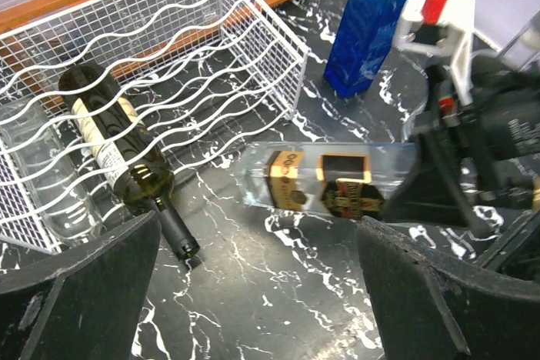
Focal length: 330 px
**Question:** The blue bottle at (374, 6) — how far ahead of the fingertips along the approach axis?
**Answer:** 32.2 cm.

**Question:** How far are you from the label at (288, 198)? Measure from the fingertips.
**Answer:** 20.8 cm.

**Question:** I need the approach-axis distance from the fingertips to the wine rack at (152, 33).
**Answer:** 36.0 cm.

**Question:** how much to nudge the hand left or right for the wine rack
**Answer:** 14.6 cm to the left.

**Question:** what sideways move puts the gripper in line with the blue bottle?
**Answer:** 13.6 cm to the right.

